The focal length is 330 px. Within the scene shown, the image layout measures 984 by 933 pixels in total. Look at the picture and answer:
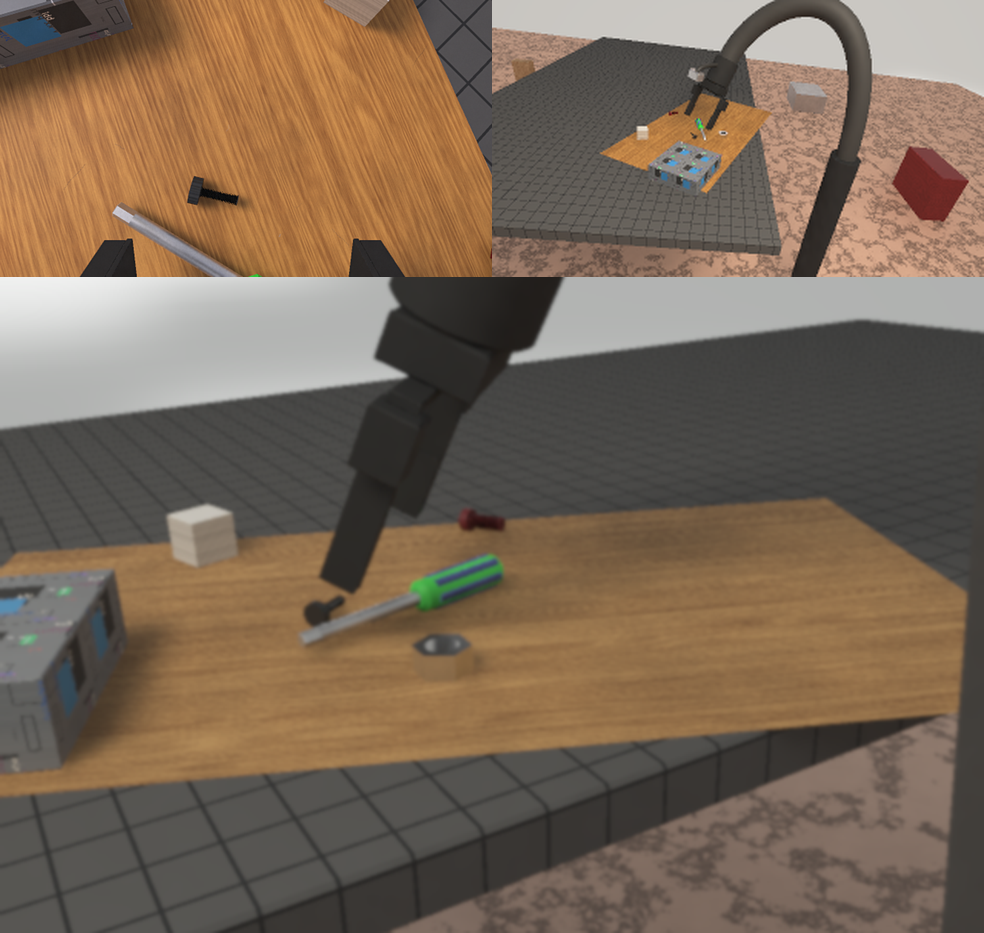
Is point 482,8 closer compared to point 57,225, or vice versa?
point 57,225

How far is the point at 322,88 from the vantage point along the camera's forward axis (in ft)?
0.642

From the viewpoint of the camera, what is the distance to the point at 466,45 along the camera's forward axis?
0.209 m

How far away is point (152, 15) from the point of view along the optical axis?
0.193 metres

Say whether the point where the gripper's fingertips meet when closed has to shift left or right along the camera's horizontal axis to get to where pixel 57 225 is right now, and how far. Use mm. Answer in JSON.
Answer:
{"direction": "left", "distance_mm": 97}

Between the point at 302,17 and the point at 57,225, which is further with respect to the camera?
the point at 302,17

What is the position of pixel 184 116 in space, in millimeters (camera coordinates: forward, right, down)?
(186, -34, -13)

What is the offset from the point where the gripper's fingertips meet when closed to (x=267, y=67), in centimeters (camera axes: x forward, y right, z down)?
(5.6, 1.4, -9.2)

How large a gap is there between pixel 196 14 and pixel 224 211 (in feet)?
0.381

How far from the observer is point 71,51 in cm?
18.5

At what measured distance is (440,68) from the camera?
8.05 inches

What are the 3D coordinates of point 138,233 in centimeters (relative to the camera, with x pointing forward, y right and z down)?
(17.5, -5.7, 5.0)

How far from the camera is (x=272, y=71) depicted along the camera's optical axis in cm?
19.4

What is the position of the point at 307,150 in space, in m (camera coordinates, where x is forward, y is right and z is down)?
(0.189, 0.035, 0.007)

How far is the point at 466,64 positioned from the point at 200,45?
6.52 inches

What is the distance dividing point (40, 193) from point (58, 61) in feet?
0.238

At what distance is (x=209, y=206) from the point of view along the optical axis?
0.591 feet

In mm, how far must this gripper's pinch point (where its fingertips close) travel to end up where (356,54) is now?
137

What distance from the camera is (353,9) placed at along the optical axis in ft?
0.636

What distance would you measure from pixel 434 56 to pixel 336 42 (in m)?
0.063

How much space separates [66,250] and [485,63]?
0.268 metres

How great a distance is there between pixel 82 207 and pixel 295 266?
0.387 ft

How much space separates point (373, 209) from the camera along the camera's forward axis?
188 millimetres
